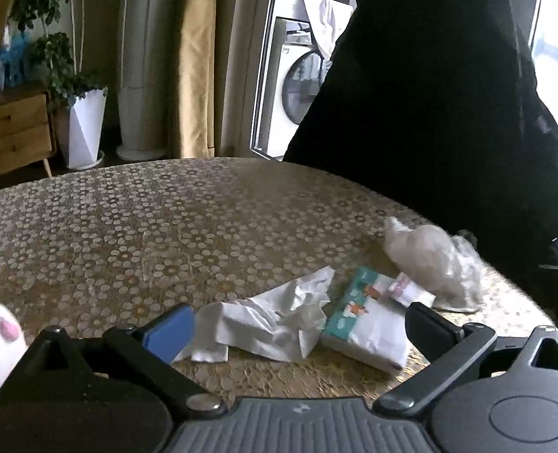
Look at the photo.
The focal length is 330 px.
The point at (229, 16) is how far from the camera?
129.7 cm
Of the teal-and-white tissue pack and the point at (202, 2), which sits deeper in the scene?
the point at (202, 2)
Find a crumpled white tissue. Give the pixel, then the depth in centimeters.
(272, 316), 30.7 cm
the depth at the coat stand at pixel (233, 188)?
no coat stand in this image
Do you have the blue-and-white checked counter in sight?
no
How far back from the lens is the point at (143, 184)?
51.6 cm
